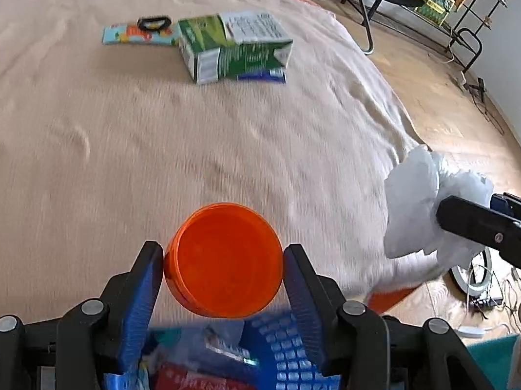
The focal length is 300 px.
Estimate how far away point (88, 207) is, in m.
0.195
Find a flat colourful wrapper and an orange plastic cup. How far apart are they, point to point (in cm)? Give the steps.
Flat colourful wrapper: pixel (139, 35), depth ~ 30.2 cm
Orange plastic cup: pixel (224, 259), depth ~ 11.7 cm
Offset across the image ~ 21.1 cm
Depth offset = 30.2 - 11.7 = 18.5 cm
Distance = sqrt(offset across the image**2 + depth offset**2) = sqrt(21.1**2 + 18.5**2) = 28.1 cm
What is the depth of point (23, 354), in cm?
5.8
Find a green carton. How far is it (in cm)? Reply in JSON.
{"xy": [237, 45], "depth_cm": 27.0}
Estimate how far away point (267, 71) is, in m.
0.313
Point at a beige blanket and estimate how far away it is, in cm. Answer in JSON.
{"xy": [73, 159], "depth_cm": 21.0}
